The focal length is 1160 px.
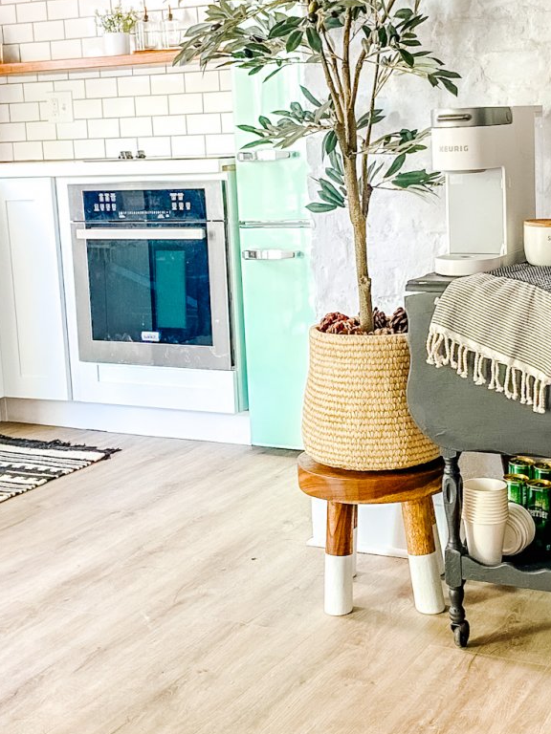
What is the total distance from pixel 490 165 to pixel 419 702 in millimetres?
1111

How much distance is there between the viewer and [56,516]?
3.56 metres

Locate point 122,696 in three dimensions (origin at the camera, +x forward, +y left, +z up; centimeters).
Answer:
(242, 31, -66)

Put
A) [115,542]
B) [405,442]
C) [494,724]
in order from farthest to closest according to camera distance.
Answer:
[115,542] > [405,442] > [494,724]

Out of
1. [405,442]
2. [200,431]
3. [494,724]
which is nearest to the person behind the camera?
[494,724]

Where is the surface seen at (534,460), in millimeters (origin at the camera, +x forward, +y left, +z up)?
(2696, -600, -215)

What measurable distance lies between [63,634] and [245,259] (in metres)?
1.63

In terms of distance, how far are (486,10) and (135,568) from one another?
1.69m

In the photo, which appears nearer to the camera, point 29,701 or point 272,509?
point 29,701

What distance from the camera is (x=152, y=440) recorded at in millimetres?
4390

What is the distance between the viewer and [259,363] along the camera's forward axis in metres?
4.02

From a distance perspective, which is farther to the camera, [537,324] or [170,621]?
[170,621]

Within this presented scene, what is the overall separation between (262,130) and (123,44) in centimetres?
224

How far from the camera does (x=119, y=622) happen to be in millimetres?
2785

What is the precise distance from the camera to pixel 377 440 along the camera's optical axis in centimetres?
263

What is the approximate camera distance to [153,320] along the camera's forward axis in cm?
427

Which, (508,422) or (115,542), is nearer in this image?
(508,422)

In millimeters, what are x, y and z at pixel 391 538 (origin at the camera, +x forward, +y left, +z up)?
(3177, -315, -462)

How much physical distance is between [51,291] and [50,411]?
0.51 m

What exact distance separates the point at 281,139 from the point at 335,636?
1.16 m

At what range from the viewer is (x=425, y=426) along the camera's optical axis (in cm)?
245

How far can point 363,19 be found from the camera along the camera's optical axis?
9.49 feet

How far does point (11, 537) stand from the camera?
3411 mm
